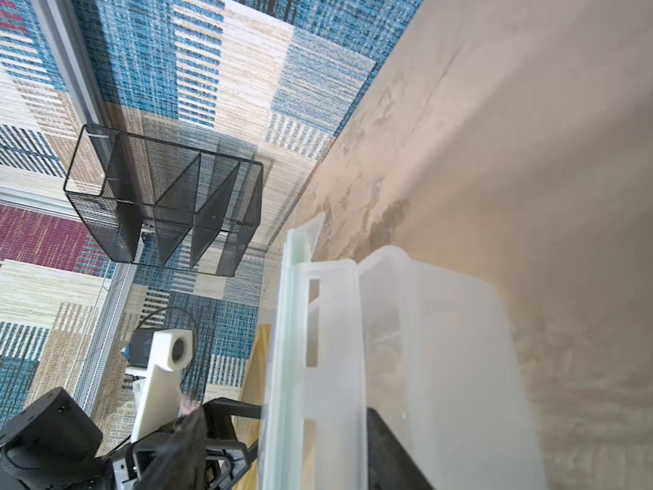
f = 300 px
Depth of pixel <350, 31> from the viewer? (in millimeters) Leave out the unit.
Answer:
374
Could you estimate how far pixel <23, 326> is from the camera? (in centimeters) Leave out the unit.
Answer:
63.7
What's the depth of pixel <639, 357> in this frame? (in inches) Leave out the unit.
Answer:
4.7
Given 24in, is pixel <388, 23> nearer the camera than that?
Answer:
Yes.
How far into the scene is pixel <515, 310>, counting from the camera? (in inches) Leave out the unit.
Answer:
6.4
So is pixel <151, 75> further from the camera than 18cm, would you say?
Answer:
Yes.
